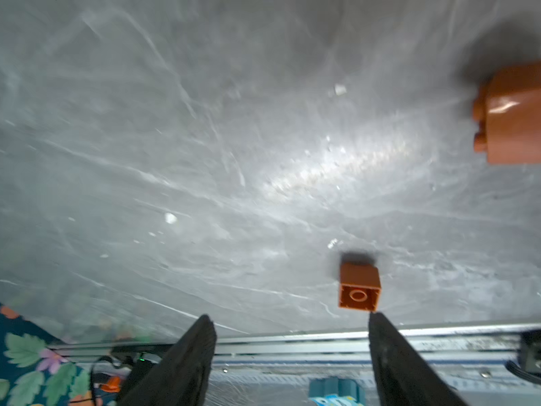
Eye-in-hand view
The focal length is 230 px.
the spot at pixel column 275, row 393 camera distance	398 mm
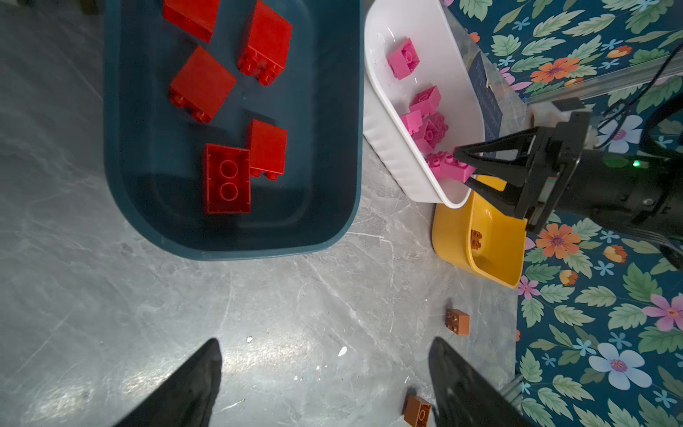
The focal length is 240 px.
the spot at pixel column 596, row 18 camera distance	448 mm
